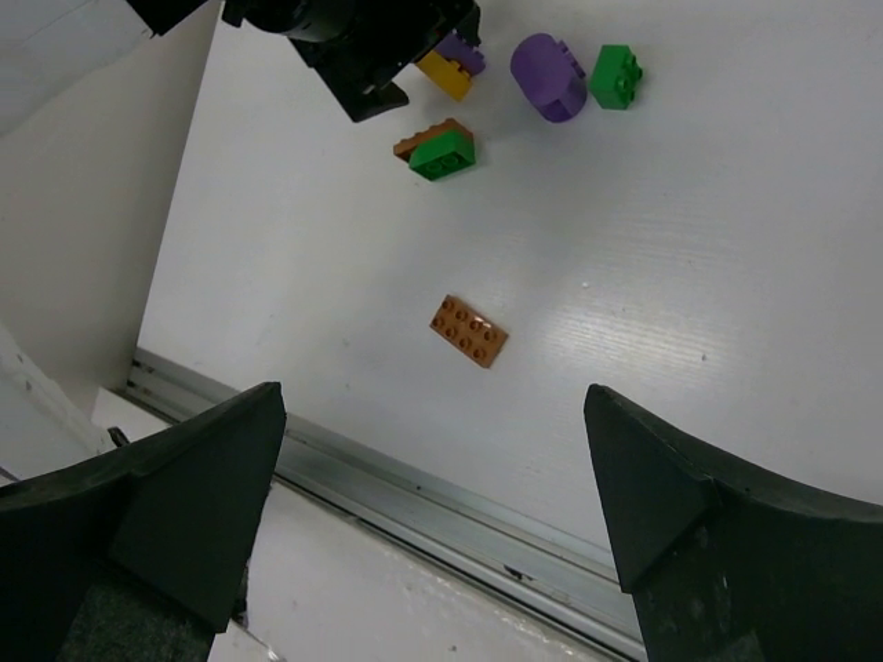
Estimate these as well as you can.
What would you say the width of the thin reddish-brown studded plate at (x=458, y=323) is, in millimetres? The thin reddish-brown studded plate at (x=458, y=323): about 32 millimetres.
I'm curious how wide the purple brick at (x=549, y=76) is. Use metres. I'd estimate 0.041 metres.
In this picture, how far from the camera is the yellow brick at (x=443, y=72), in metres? About 0.452 metres from the camera.
